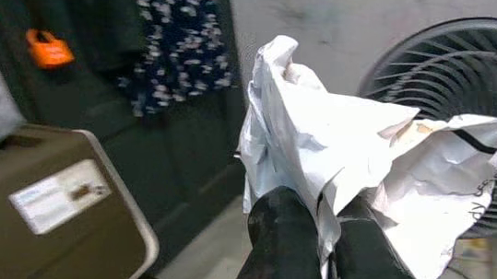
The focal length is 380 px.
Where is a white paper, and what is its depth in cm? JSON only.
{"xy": [327, 145], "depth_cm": 7.7}
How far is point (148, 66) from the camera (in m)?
1.02
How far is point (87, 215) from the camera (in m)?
0.45
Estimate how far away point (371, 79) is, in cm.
44.8
